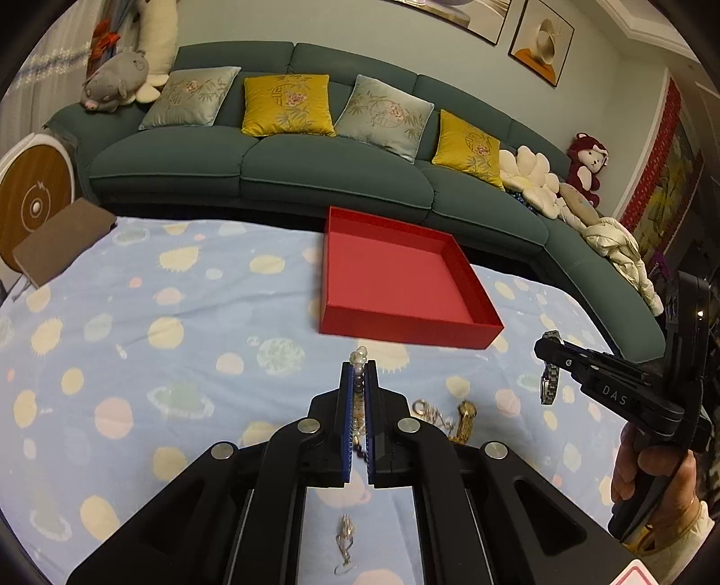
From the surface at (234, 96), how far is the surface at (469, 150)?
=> Roughly 121.8 cm.
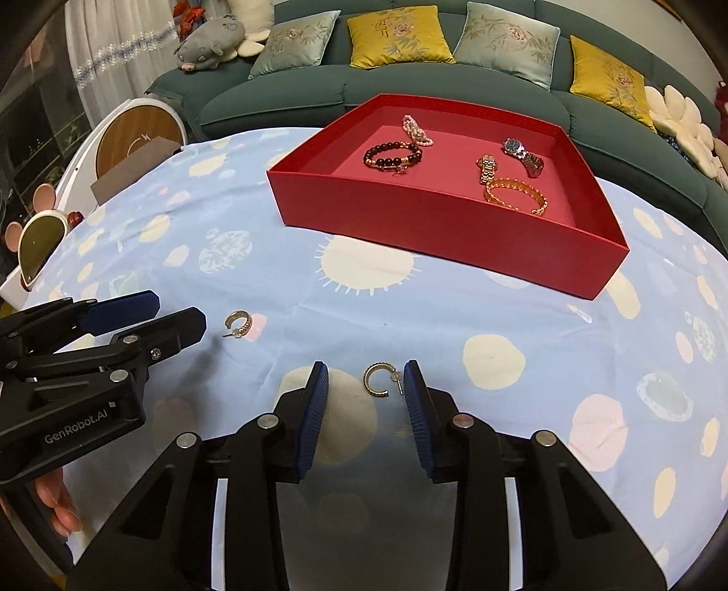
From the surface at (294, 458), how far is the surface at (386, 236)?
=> Roughly 14.8 cm.
